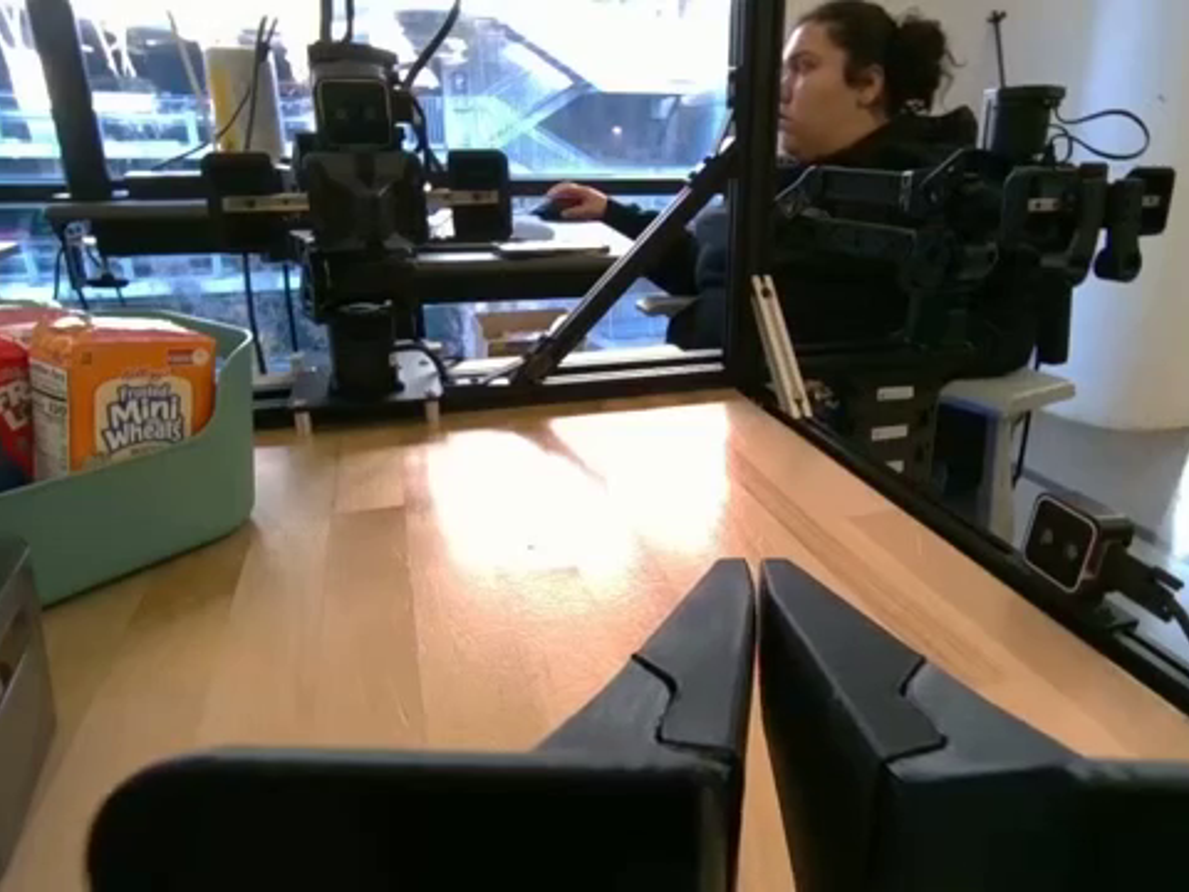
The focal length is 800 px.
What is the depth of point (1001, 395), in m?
0.958
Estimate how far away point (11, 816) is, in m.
0.282
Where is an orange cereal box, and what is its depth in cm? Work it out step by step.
Location: (117, 370)
Opposite edges: (122, 318), (122, 459)
Apparent span = 459 - 318 = 141 px
Real span ≈ 7.7 cm
Distance from the camera = focal length × real span / apparent span = 800 × 7.7 / 141 = 43.7 cm
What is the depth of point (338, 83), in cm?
53.3
